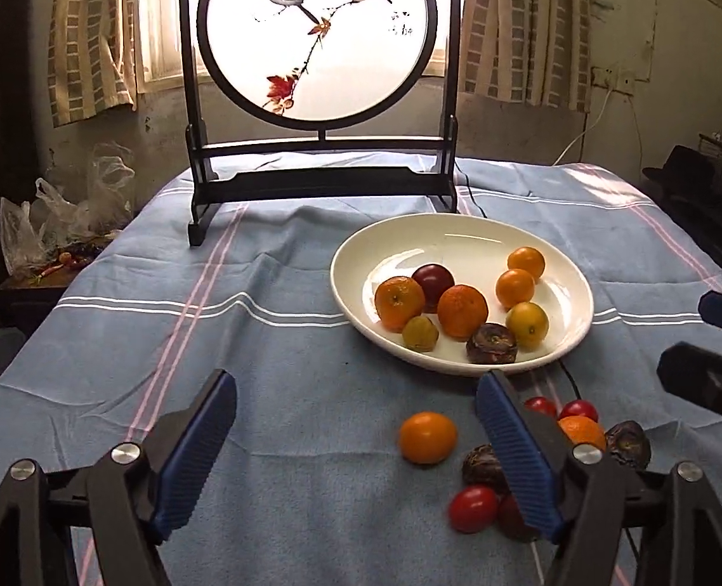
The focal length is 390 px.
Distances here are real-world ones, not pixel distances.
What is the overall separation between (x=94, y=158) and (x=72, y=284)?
858mm

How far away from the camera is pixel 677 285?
394 mm

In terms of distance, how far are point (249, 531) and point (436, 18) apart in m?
0.555

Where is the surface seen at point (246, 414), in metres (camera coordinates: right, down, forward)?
(-0.081, 0.087, 0.261)

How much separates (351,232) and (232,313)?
0.216 m

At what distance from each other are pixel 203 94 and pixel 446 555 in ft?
4.207

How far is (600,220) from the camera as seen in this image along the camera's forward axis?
539mm

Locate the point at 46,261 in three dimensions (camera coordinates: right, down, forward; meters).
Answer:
(-0.948, -0.083, 0.894)

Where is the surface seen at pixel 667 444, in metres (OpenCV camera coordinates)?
(0.241, 0.122, 0.219)

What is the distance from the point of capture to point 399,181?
0.519 meters

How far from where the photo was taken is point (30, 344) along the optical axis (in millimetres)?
288

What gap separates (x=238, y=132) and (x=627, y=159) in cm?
136.0

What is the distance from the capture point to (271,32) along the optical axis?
0.385 metres

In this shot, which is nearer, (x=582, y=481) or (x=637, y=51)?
(x=582, y=481)

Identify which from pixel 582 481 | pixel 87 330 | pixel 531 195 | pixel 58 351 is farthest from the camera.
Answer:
pixel 531 195

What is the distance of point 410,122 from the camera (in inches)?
44.11

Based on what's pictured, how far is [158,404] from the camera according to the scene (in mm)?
261

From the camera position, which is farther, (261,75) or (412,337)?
(261,75)

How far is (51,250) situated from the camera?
917 millimetres

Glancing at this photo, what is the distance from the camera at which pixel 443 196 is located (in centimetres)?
53.3

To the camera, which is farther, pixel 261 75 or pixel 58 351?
pixel 261 75

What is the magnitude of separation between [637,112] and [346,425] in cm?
145.6

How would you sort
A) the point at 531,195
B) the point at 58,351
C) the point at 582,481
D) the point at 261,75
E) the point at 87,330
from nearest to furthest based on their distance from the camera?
the point at 582,481 → the point at 58,351 → the point at 87,330 → the point at 261,75 → the point at 531,195
